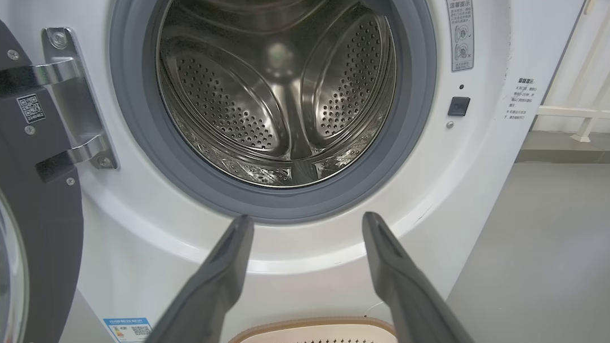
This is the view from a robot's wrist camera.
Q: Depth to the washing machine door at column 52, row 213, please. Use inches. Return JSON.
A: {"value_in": 9.5}
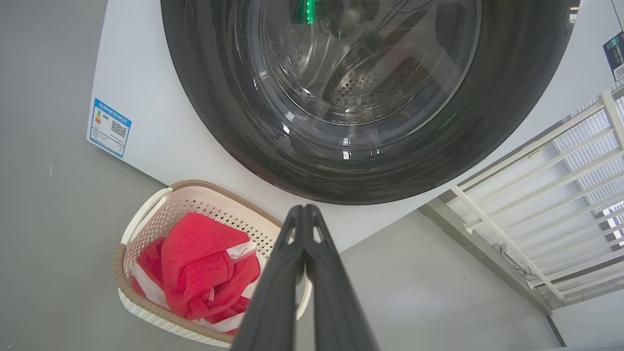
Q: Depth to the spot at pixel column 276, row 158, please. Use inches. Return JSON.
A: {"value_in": 16.9}
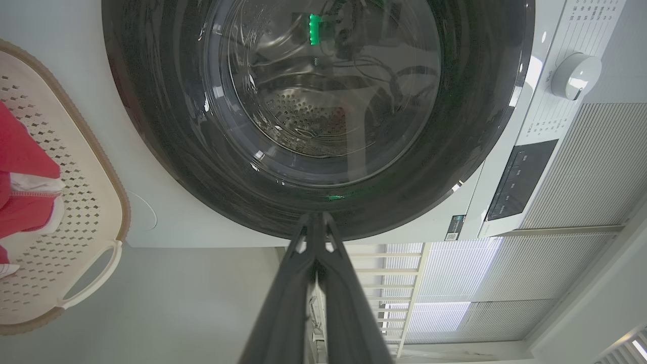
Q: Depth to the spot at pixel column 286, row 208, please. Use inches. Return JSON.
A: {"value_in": 17.0}
